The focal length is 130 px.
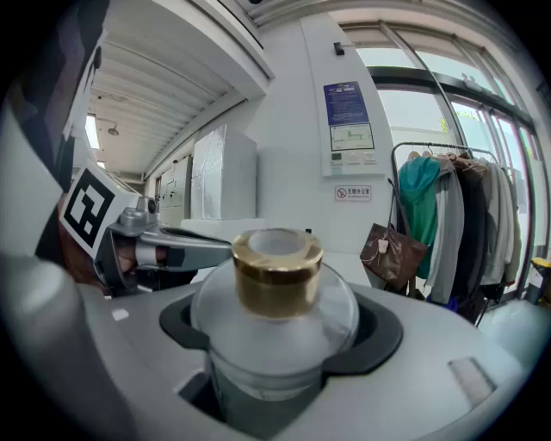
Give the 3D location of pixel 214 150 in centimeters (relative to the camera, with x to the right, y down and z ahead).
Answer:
(-44.1, -48.1, 81.1)

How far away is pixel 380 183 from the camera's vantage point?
699mm

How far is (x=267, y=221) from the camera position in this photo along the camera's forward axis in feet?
3.602

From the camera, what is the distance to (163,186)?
1.278 metres

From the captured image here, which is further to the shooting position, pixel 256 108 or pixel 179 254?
pixel 256 108

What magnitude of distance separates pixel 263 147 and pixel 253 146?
0.129 meters

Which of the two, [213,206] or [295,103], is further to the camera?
[295,103]

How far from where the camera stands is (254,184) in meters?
1.059

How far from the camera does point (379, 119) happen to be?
0.634 metres

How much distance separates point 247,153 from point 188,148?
1880 mm

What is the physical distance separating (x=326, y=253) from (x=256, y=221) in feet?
1.895

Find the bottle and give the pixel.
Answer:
[275,301]

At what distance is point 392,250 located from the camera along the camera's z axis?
1.862 feet

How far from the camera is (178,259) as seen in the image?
0.102m

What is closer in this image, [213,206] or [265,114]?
[213,206]

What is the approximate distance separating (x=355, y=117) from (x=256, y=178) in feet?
3.085

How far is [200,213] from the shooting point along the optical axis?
882 millimetres

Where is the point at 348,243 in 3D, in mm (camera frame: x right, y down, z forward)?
(484, 172, 811)
